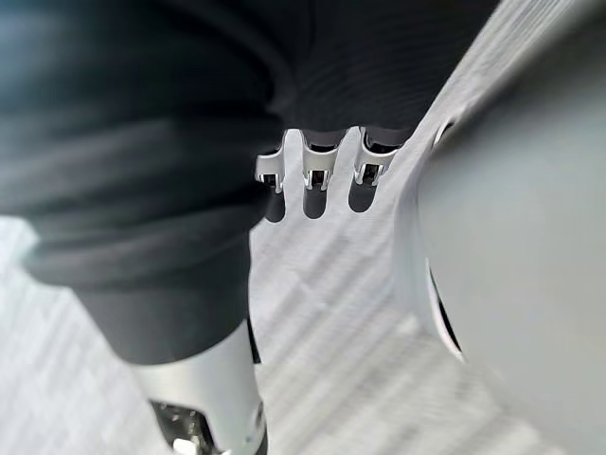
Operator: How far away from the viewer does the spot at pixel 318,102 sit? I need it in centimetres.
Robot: 8.3 cm
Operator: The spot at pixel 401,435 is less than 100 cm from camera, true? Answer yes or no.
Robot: yes
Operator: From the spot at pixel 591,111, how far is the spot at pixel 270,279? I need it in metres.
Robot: 0.769 m
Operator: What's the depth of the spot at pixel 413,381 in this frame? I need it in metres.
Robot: 0.618 m
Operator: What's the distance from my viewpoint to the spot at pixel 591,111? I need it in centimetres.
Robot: 8.9 cm
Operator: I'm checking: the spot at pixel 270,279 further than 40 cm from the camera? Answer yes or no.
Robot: yes
